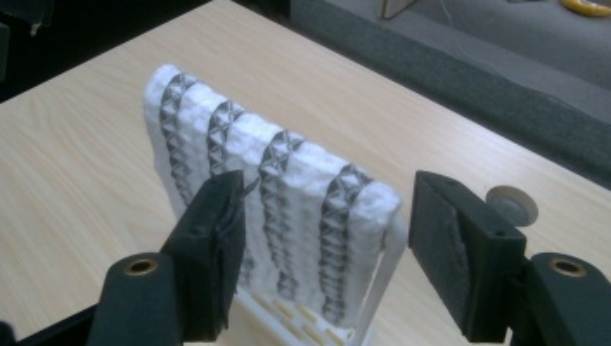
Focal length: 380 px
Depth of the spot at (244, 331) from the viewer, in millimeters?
302mm.
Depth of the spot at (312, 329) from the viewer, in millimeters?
290mm.
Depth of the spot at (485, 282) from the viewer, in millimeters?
68mm.
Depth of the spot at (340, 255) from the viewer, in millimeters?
169mm.
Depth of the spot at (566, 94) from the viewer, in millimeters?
1398mm.
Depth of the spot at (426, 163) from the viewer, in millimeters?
407mm.
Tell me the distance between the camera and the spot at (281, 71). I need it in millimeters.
505mm.
